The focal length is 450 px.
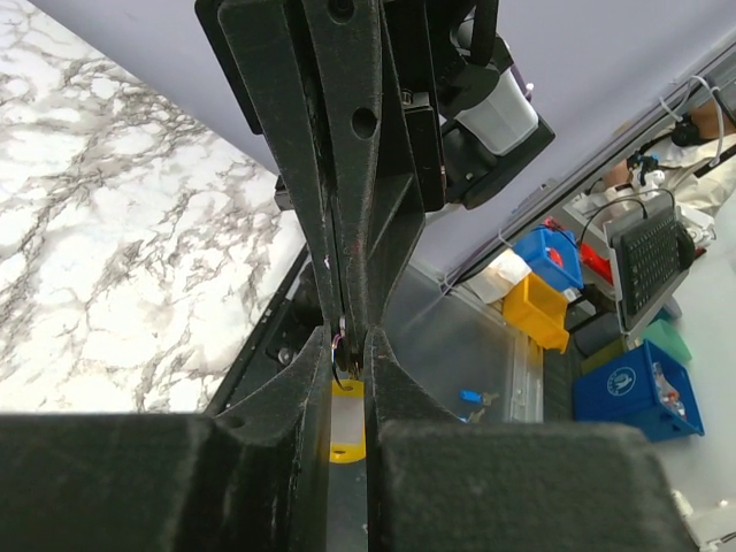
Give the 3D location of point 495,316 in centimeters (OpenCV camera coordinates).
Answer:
(28.7, 8.2, 104.3)

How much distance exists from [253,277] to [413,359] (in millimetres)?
325

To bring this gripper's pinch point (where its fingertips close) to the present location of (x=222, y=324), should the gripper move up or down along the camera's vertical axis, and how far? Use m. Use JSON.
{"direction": "down", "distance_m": 0.046}

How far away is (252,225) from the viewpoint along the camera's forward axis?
79.5cm

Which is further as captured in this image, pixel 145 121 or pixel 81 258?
pixel 145 121

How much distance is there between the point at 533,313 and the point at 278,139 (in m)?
0.96

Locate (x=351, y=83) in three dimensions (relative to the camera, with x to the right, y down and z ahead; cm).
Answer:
(-0.6, -6.2, 14.0)

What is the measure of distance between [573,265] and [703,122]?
596 mm

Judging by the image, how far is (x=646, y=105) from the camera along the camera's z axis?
67.4cm

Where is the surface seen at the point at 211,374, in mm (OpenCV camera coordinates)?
(-221, 128, 620)

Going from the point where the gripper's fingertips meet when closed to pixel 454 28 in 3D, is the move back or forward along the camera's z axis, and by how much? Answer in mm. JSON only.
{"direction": "forward", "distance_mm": 96}

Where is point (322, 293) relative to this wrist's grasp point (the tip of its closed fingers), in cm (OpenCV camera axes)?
(-1.0, -1.5, 0.3)

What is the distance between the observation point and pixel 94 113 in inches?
28.99

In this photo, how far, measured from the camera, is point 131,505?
0.03m

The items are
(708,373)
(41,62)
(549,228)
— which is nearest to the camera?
(41,62)

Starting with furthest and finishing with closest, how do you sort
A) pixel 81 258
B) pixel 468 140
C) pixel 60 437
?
1. pixel 81 258
2. pixel 468 140
3. pixel 60 437

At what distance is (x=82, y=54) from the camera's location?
30.89 inches

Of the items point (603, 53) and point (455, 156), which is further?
point (603, 53)

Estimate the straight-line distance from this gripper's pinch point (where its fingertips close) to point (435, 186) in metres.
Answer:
0.08

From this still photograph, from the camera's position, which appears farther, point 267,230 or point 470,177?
point 267,230

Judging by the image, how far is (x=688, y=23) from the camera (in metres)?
0.60

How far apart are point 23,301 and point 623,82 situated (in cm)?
86.8

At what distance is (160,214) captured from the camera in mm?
705

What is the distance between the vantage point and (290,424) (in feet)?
0.23

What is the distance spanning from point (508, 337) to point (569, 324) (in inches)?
41.65

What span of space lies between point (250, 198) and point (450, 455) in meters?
0.84

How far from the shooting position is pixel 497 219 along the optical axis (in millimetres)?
876
